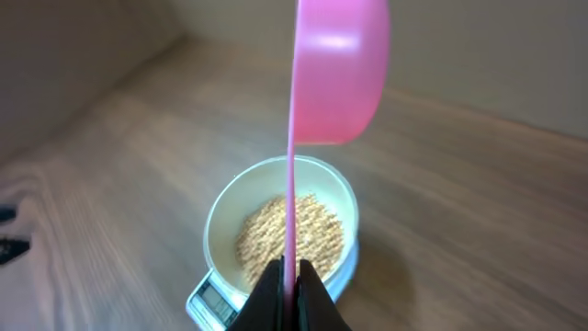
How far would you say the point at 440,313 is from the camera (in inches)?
12.37

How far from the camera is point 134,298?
0.425 meters

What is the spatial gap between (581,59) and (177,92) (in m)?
0.738

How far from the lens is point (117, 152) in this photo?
0.660 m

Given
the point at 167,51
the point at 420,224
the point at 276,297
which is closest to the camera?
the point at 276,297

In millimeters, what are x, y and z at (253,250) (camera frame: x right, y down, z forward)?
(-45, 101, 353)

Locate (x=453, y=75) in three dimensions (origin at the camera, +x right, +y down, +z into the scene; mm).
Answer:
(247, -135, 449)

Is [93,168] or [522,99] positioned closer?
[522,99]

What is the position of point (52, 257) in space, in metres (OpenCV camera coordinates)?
(-0.418, 0.163, 0.517)

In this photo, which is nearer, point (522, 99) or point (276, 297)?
point (276, 297)

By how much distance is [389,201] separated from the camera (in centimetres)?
40.8

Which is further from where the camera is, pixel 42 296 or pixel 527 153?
pixel 42 296

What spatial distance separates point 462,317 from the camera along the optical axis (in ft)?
1.006

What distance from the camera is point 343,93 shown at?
108mm

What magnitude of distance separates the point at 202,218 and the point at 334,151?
240mm

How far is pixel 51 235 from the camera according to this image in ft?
1.810

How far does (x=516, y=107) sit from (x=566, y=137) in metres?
0.070

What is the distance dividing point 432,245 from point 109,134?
0.722m

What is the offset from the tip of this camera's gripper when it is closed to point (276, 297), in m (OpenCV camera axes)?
(-0.003, -0.004, -0.026)

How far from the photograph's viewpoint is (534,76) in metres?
0.376

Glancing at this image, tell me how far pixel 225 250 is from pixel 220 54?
0.614 m

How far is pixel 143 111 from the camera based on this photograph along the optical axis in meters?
0.733

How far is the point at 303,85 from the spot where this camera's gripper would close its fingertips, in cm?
6.5

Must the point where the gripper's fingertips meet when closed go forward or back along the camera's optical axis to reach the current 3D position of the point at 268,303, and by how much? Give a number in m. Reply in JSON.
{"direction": "back", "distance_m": 0.029}

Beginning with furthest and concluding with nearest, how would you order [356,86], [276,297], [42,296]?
[42,296], [356,86], [276,297]

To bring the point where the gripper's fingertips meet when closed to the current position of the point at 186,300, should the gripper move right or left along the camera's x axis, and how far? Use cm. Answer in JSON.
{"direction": "left", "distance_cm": 14.1}

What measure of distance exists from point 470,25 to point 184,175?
1.657 feet
